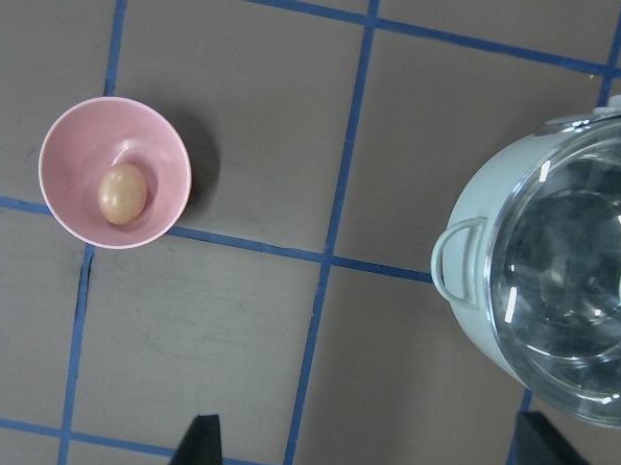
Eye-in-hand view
What depth would a depth sensor at the camera report for the egg at (122, 187) (cm)? Answer in JSON. Answer: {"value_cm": 45.7}
Is the egg at (122, 187) located on the left relative to the gripper in this image? Answer in JSON. Answer: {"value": true}
